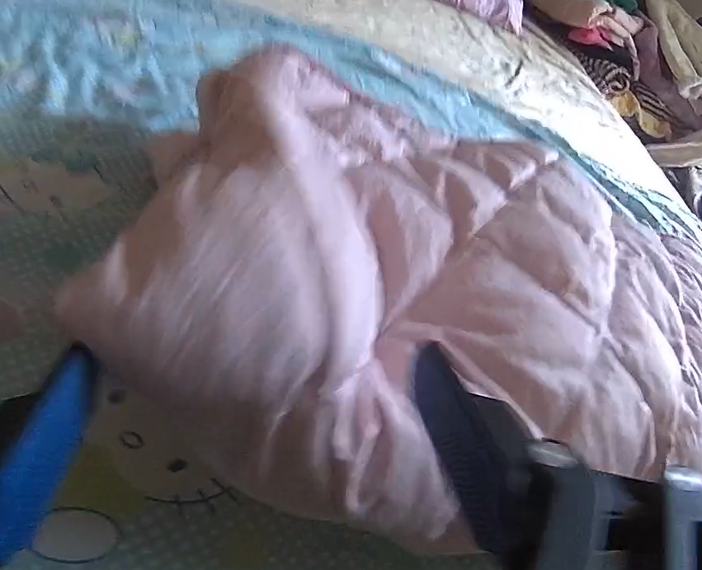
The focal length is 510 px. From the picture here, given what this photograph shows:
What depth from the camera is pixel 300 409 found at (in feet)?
0.447

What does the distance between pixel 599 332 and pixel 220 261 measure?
17.4cm

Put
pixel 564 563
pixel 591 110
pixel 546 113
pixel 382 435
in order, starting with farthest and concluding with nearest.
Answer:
pixel 591 110
pixel 546 113
pixel 382 435
pixel 564 563

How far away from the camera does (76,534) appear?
0.538 feet

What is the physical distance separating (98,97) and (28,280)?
0.201 metres

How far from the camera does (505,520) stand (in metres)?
0.075

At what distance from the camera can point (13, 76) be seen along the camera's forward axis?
32.4cm

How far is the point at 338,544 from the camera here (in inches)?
8.39

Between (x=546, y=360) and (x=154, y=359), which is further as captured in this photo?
(x=546, y=360)

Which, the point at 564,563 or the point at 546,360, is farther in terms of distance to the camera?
the point at 546,360

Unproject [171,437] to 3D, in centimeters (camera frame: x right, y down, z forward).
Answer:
(-7.6, 6.9, 20.9)

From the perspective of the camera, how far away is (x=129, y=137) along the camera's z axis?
33.0 cm

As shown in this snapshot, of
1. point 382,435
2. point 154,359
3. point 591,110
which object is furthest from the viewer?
point 591,110

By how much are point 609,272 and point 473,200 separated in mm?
87

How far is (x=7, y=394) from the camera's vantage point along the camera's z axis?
7.11 inches

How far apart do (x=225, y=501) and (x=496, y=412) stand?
153mm

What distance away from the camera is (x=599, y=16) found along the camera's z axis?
1.487 m

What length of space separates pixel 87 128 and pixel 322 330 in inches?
11.10

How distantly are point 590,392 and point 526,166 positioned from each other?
158 millimetres

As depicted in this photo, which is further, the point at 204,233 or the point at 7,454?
the point at 204,233

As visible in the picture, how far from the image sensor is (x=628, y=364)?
20.9cm

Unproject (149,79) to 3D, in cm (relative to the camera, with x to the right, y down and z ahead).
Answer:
(-17.2, -17.9, 39.3)

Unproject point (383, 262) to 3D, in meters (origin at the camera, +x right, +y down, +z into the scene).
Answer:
(0.013, -0.009, 0.202)
